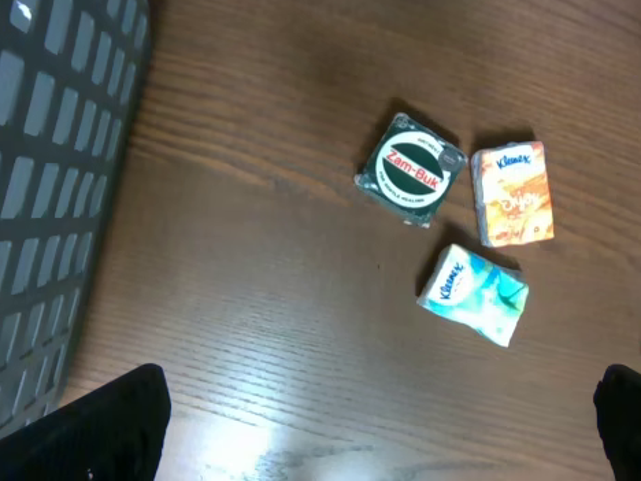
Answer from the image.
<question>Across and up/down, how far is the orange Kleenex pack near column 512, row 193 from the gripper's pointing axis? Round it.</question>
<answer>Right by 0.10 m / down by 0.05 m</answer>
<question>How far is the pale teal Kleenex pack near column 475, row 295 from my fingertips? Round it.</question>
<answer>About 0.24 m</answer>
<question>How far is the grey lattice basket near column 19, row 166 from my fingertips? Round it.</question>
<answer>About 0.18 m</answer>
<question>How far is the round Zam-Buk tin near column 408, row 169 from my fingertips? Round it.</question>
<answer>About 0.24 m</answer>
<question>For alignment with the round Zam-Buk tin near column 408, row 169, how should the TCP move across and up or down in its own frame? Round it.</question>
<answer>Right by 0.02 m / down by 0.03 m</answer>
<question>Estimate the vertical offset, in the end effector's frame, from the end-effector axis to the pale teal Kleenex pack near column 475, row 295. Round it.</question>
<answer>Down by 0.11 m</answer>
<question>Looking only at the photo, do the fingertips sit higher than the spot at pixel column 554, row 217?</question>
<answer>No</answer>
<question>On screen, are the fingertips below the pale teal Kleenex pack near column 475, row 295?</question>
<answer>Yes</answer>
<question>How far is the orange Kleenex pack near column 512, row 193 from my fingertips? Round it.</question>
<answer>About 0.26 m</answer>
